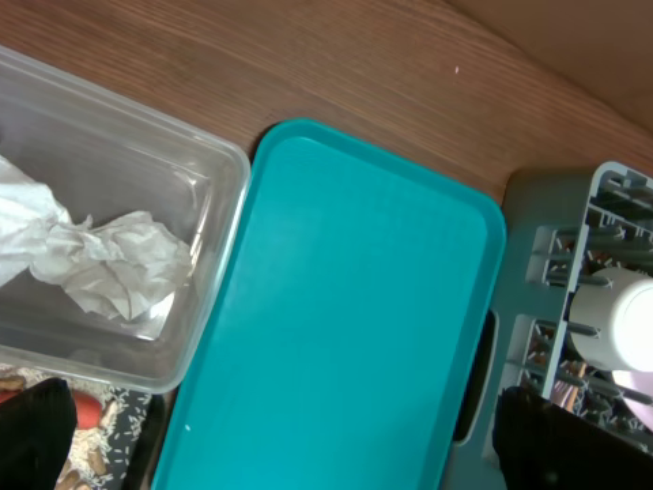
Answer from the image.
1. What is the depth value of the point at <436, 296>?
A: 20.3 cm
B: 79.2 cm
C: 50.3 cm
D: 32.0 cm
C
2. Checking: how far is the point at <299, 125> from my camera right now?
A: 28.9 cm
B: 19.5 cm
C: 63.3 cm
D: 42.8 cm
D
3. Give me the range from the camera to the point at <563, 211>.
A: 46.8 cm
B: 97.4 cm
A
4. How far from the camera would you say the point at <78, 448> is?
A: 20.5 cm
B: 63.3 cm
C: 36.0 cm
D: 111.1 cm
C
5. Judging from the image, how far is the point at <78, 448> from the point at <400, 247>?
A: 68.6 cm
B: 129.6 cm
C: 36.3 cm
C
